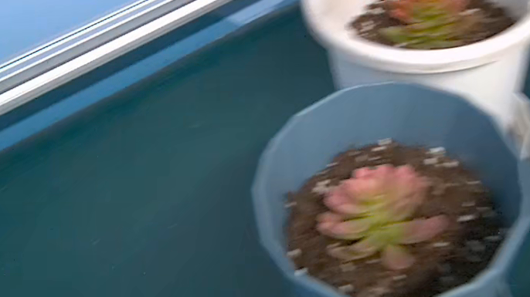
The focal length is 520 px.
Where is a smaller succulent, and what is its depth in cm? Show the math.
Position in the image: (372, 204)
Opposite edges: (341, 258), (421, 176)
Size in the image = sqrt((421 - 341)**2 + (258 - 176)**2) = 115 px
Physical size ~ 6.1 cm
Depth = focal length * physical size / size in the image = 520 * 6.1 / 115 = 27.6 cm
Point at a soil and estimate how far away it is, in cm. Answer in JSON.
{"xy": [460, 251], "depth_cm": 26.9}
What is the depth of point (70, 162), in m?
0.466
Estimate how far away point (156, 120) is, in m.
0.488
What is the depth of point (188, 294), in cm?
36.5
